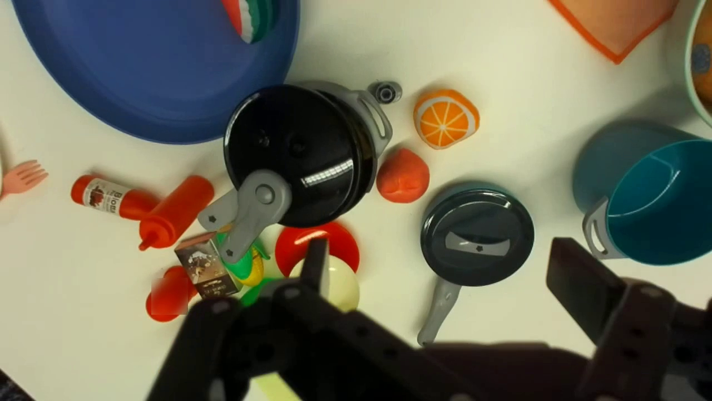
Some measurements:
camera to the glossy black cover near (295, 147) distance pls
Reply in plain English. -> The glossy black cover near (295, 147) appears at a camera distance of 0.318 meters.
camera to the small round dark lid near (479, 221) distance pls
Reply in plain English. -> The small round dark lid near (479, 221) appears at a camera distance of 0.410 meters.
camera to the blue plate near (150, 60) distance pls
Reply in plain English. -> The blue plate near (150, 60) appears at a camera distance of 0.392 meters.
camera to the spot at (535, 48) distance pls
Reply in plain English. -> The spot at (535, 48) appears at a camera distance of 0.371 meters.
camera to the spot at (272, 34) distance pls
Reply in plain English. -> The spot at (272, 34) appears at a camera distance of 0.366 meters.
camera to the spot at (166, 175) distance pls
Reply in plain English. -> The spot at (166, 175) appears at a camera distance of 0.445 meters.
